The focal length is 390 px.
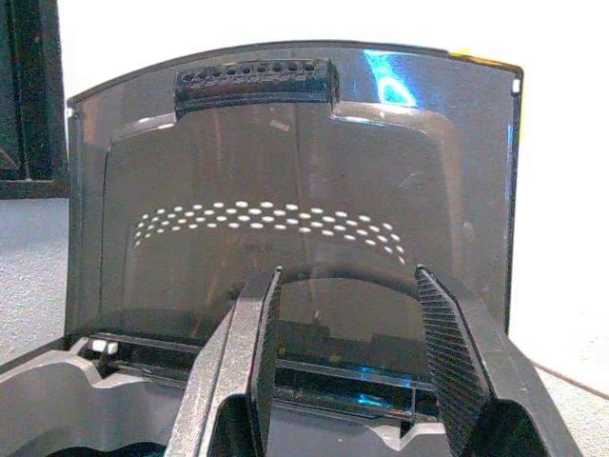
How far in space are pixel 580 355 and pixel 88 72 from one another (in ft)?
2.468

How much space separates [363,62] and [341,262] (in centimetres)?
16.4

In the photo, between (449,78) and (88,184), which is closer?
(449,78)

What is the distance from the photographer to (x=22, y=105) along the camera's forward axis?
20.93 inches

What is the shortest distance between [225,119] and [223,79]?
3.4cm

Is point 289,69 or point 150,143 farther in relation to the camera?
point 150,143

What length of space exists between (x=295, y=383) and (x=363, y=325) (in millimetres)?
77

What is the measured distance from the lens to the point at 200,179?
359mm

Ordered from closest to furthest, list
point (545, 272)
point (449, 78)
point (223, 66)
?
point (449, 78) → point (223, 66) → point (545, 272)

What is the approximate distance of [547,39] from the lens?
424 mm

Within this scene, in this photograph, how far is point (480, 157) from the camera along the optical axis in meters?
0.290

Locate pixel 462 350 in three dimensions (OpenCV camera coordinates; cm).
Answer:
(3.2, 2.6, 7.8)

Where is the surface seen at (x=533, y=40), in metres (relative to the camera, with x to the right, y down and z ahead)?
(0.254, -0.204, 0.428)

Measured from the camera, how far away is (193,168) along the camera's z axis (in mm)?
360

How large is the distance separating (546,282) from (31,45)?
28.58 inches

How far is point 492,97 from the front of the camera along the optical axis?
0.287 metres

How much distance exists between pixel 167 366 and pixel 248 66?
28.9 centimetres

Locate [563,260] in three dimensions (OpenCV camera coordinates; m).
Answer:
(0.287, 0.040, 0.427)

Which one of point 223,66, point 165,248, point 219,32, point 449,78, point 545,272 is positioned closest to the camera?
point 449,78

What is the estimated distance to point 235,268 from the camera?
0.358 m

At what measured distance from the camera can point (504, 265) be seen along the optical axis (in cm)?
28.9

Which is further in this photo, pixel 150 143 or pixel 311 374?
pixel 150 143

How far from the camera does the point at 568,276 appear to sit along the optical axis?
0.425 meters
